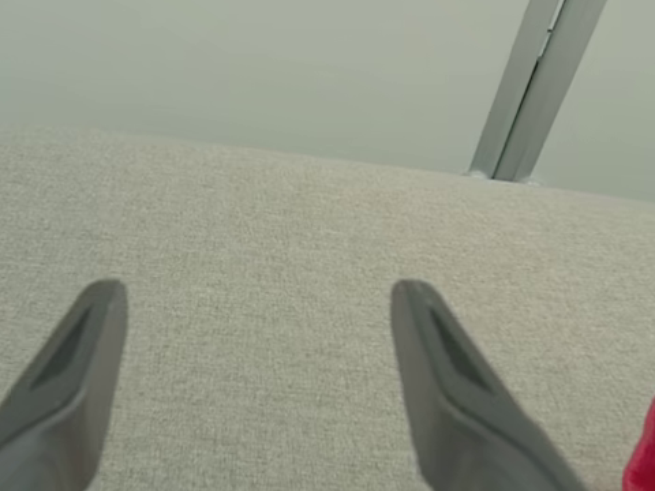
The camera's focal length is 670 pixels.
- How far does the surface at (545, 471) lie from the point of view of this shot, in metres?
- 0.072 metres
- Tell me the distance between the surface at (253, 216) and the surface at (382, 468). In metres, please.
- 0.165 metres
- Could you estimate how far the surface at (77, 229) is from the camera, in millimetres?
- 314 millimetres
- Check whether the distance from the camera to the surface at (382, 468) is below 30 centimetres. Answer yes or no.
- Yes
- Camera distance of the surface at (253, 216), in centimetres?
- 35.7 centimetres
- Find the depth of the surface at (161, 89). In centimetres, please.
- 70.6 centimetres
